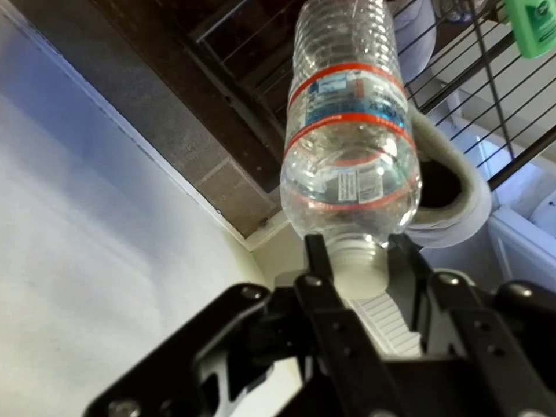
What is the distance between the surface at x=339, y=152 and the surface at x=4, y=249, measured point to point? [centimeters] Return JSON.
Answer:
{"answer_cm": 44.6}
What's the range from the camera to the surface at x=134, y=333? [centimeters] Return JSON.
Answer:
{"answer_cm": 56.9}
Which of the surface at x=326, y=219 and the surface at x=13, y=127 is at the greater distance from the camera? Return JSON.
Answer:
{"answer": "surface at x=13, y=127"}
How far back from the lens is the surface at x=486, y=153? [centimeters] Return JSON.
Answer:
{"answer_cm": 226.8}
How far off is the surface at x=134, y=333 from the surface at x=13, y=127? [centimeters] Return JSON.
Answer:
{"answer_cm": 40.5}
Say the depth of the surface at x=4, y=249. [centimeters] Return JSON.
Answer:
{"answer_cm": 47.1}
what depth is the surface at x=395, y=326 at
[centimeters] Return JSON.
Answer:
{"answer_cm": 167.5}
